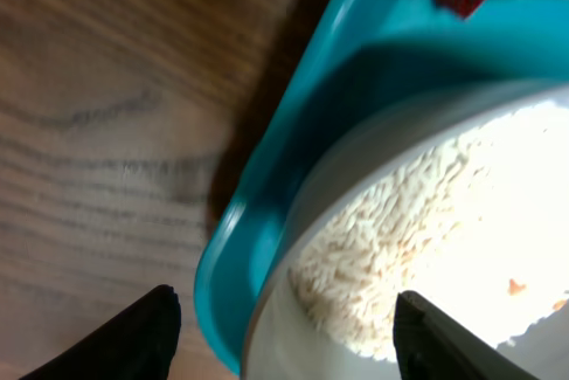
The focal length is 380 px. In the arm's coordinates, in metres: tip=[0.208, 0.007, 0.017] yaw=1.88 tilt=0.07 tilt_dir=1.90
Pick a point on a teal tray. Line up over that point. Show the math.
Teal tray: at (391, 50)
Where the gripper would land: (279, 248)
Error right in the picture ≈ 0.028 m
Error up in the picture ≈ 0.058 m
Picture right, in the arm's axes = (cos(yaw), sin(yaw)) = (cos(1.88), sin(1.88)) = (-0.304, 0.953)
Picture up, in the arm's axes = (-sin(yaw), cos(yaw)) = (-0.953, -0.304)
Move = error right * picture right + error up * picture up = 0.028 * (-0.304, 0.953) + 0.058 * (-0.953, -0.304) = (-0.064, 0.009) m
Target = tip + move = (0.208, 0.007) + (-0.064, 0.009) = (0.144, 0.016) m
Length of the move = sqrt((-0.064)^2 + 0.009^2) = 0.065 m
Already lined up (within 0.02 m)? 0.065 >= 0.02, so no
